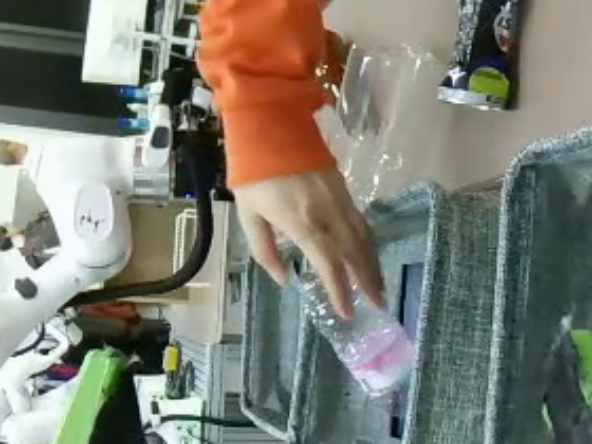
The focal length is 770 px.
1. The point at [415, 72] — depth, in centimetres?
Around 74.0 centimetres.
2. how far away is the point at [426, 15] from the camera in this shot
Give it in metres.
Around 0.727 metres.
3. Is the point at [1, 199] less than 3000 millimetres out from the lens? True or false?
False.
